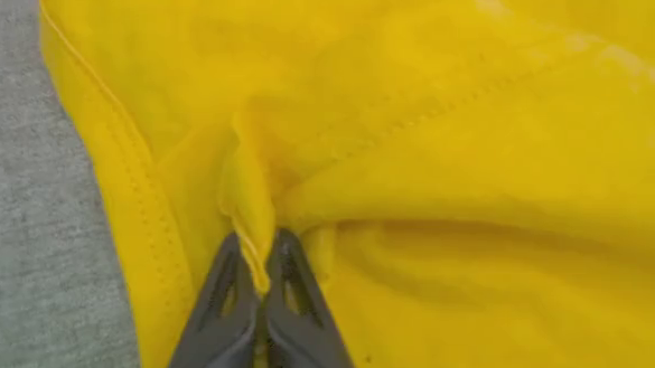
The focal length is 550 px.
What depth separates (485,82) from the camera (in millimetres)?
120

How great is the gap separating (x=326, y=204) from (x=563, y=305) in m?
0.049

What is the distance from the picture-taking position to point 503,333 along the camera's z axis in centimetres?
10.5

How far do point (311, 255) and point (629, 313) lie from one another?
6.2cm

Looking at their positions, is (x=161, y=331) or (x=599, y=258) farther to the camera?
(x=599, y=258)

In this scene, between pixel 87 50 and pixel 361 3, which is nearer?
pixel 87 50

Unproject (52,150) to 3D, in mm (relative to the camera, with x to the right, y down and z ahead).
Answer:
(-53, -7, 99)

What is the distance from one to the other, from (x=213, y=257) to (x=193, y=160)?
0.079 feet

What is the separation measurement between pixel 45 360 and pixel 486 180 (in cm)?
8.5

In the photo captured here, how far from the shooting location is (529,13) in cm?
14.3

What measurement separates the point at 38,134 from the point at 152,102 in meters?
0.024

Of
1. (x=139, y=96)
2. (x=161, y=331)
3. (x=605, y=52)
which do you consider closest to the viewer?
(x=161, y=331)

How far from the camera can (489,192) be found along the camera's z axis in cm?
10.7

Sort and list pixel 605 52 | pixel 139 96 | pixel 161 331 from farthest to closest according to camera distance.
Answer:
pixel 605 52, pixel 139 96, pixel 161 331

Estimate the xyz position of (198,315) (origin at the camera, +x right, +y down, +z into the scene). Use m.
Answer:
(-0.019, 0.020, 0.080)

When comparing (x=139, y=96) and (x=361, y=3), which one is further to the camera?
(x=361, y=3)

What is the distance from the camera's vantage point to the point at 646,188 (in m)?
0.115

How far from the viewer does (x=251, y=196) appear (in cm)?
10.0

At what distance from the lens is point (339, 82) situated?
0.117 meters

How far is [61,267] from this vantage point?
9.0 cm

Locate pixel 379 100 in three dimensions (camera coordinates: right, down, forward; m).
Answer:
(0.010, -0.017, 0.115)

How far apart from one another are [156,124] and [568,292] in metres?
0.087

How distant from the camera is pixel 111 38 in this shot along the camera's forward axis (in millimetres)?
114
